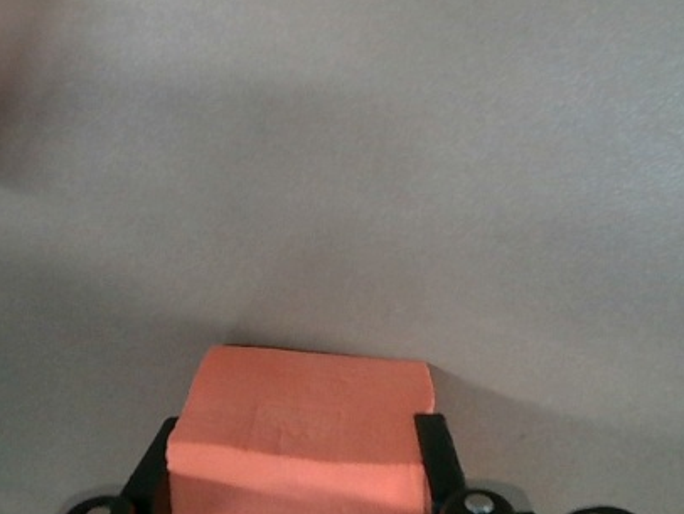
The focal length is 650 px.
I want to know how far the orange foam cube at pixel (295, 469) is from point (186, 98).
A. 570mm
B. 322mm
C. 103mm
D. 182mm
C. 103mm
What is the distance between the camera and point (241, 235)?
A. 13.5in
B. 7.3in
B. 7.3in
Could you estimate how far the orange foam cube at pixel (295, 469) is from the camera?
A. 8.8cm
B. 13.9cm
B. 13.9cm
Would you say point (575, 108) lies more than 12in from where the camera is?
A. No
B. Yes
A. No
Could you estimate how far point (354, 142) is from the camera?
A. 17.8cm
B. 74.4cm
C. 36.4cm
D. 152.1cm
A. 17.8cm
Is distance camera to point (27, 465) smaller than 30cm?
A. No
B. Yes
B. Yes
